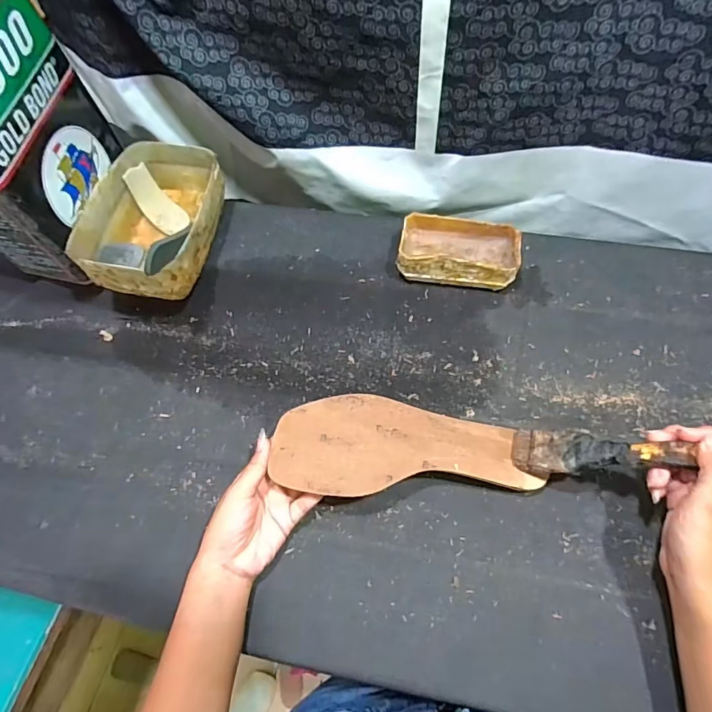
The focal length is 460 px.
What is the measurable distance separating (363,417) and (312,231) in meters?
0.26

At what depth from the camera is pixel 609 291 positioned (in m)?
0.50

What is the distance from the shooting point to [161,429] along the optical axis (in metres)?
0.46

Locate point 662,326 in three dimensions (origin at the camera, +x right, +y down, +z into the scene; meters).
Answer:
(0.324, -0.031, 0.488)

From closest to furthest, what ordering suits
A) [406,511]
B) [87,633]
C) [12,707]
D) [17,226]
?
1. [406,511]
2. [17,226]
3. [12,707]
4. [87,633]

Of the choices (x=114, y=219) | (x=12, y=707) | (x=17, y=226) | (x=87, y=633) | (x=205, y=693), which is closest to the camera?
(x=205, y=693)

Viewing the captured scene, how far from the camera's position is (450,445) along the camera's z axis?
401 millimetres

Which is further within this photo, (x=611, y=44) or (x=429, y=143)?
(x=429, y=143)

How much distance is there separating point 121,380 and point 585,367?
492mm

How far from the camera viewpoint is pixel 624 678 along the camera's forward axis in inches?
13.85

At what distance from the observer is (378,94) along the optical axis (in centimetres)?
61.5

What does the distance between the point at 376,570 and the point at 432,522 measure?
0.205 feet

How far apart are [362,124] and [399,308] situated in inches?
12.53

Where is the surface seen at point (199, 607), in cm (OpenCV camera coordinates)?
(-12.0, 19.3, 35.3)

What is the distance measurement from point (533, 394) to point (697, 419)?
0.533 ft

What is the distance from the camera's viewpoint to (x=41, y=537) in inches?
16.39

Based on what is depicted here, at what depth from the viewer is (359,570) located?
1.286 feet

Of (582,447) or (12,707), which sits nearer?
(582,447)

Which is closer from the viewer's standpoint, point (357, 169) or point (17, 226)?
point (17, 226)

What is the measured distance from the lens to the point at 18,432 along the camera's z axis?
46.3 cm

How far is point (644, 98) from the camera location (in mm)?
588

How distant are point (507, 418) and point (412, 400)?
9.3 centimetres

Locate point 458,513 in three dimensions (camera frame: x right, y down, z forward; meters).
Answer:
(0.091, 0.140, 0.409)
